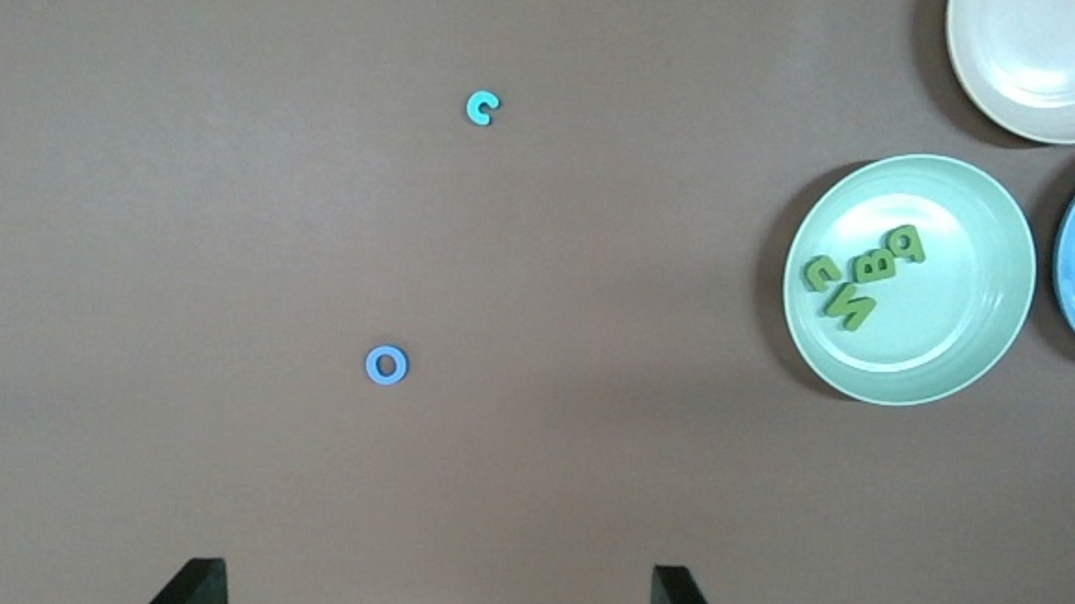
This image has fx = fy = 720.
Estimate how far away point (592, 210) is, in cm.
57.7
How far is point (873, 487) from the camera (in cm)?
61.2
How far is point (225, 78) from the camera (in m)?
0.56
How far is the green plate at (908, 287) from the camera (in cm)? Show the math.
Real size ≈ 19.7 cm
Opposite edges: (816, 372), (1002, 186)
Apparent size = √((1002 − 816)² + (372 − 186)²) = 263 px
Distance from the camera = focal length × real size ÷ apparent size = 720 × 19.7 ÷ 263 = 53.9 cm
